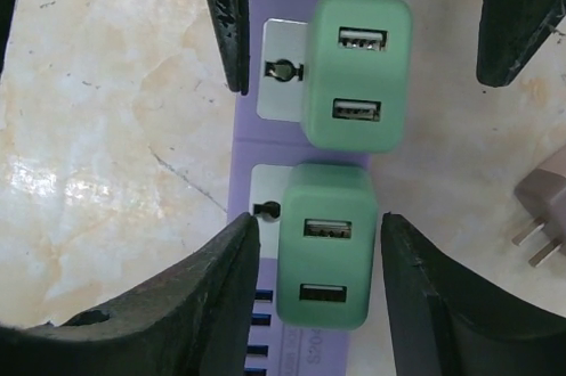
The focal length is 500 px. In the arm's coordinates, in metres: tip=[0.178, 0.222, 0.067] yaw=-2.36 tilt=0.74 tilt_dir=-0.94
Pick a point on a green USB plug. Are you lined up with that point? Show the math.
Green USB plug: pixel (330, 210)
Going straight down, the gripper lands at: (322, 223)
Gap right in the image ≈ -0.001 m
Gap up in the image ≈ 0.009 m
Image right, in the arm's axes = (cos(yaw), sin(yaw)) = (cos(-2.36), sin(-2.36)) = (-0.710, -0.704)
Image up, in the arm's axes = (-sin(yaw), cos(yaw)) = (0.704, -0.710)
Move = gap right × image right + gap up × image up = -0.001 × (-0.710, -0.704) + 0.009 × (0.704, -0.710) = (0.007, -0.006) m
Goal = tip + move = (0.178, 0.222) + (0.007, -0.006) = (0.185, 0.216) m
Distance to move = √(0.007² + (-0.006)²) = 0.009 m
Lined up (within 0.02 m)? 0.009 < 0.02, so yes
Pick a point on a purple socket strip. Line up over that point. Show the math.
Purple socket strip: pixel (297, 357)
Going straight down, the gripper lands at: (322, 223)
Gap right in the image ≈ -0.007 m
Gap up in the image ≈ -0.055 m
Image right, in the arm's axes = (cos(yaw), sin(yaw)) = (cos(-2.36), sin(-2.36)) = (-0.710, -0.704)
Image up, in the arm's axes = (-sin(yaw), cos(yaw)) = (0.704, -0.710)
Move = gap right × image right + gap up × image up = -0.007 × (-0.710, -0.704) + (-0.055) × (0.704, -0.710) = (-0.034, 0.044) m
Goal = tip + move = (0.178, 0.222) + (-0.034, 0.044) = (0.144, 0.266) m
Distance to move = √((-0.034)² + 0.044²) = 0.056 m
Already lined up (within 0.02 m)? 0.056 ≥ 0.02, so no
